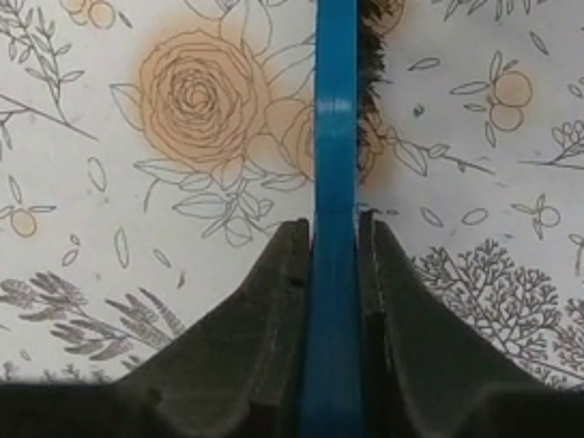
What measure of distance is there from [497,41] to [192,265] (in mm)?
115

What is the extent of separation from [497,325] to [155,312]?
0.107 metres

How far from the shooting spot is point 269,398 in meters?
0.079

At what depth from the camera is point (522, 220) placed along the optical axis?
23.1 centimetres

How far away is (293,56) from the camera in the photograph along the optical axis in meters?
0.233

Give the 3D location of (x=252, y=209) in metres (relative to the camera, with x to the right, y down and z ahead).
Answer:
(-0.012, -0.003, 0.253)

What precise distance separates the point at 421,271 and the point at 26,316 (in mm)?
135

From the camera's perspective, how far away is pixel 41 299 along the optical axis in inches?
11.31

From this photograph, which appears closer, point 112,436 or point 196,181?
point 112,436

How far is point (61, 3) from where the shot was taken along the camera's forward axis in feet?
0.811

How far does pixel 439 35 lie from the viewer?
0.219m

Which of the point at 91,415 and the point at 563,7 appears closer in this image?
the point at 91,415

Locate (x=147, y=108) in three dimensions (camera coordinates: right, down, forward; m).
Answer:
(-0.043, -0.033, 0.251)

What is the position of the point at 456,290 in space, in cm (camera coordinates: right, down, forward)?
(4.7, 2.0, 24.4)

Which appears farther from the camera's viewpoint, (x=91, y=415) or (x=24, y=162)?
(x=24, y=162)

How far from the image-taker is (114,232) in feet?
0.885

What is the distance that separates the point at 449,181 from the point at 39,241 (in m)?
0.135

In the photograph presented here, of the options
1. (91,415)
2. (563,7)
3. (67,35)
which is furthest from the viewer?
(67,35)

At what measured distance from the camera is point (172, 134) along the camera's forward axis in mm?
252

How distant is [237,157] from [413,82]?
57 mm

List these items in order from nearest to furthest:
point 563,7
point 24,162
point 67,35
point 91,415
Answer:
point 91,415, point 563,7, point 67,35, point 24,162

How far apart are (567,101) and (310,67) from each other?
0.070 meters

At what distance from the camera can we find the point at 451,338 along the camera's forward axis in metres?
0.095
